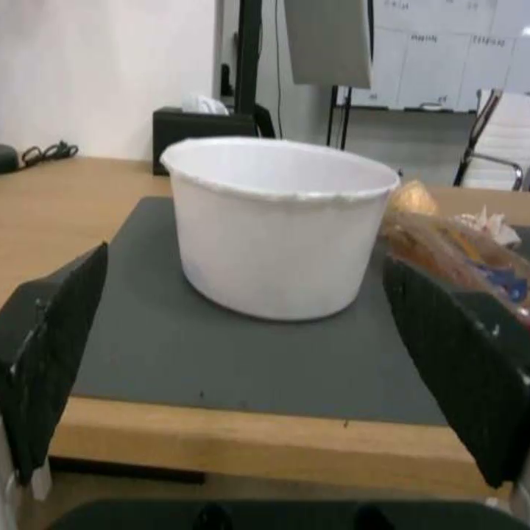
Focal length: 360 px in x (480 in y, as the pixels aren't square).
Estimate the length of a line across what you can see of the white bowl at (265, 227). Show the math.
Physical size ~ 17.3 cm
Opposite edges: (176, 214), (372, 244)
Size in the image = sqrt((372 - 176)**2 + (244 - 214)**2) = 198 px
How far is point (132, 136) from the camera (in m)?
0.830
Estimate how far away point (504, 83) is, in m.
2.704
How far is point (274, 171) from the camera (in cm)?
45.8
